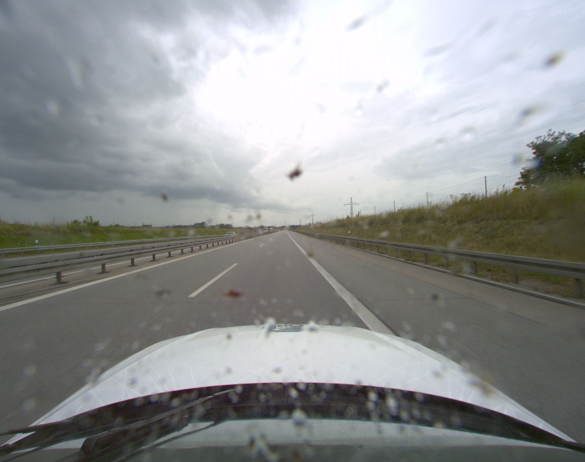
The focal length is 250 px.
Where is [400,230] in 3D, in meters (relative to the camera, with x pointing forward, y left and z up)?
(18.32, -7.52, 0.03)

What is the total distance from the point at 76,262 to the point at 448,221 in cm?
1669

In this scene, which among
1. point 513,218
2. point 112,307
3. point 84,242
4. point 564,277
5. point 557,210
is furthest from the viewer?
point 84,242

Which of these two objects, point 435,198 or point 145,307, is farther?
point 435,198

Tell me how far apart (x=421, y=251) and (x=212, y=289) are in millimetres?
8622

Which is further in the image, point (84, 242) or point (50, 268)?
point (84, 242)

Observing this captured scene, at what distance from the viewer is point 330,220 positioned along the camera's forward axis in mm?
56776

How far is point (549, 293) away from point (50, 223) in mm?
37257

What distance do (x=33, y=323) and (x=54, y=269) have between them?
13.4ft

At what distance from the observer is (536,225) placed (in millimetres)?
9050

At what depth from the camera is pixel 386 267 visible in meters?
10.1

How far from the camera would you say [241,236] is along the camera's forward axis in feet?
147

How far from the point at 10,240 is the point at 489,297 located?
32096 mm

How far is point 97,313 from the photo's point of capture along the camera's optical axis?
15.3 ft

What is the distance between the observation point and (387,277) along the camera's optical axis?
26.3 ft

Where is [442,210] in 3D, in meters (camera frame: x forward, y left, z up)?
(16.11, -9.11, 1.26)

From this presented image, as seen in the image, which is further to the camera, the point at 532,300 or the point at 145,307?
the point at 532,300

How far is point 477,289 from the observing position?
21.1ft

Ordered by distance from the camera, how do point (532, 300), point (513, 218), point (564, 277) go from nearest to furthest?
1. point (532, 300)
2. point (564, 277)
3. point (513, 218)

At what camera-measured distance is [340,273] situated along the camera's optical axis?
8.76 metres

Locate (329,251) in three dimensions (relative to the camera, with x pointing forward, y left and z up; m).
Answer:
(17.88, -2.52, -1.37)

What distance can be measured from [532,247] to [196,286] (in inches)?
395

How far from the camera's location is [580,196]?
847 cm
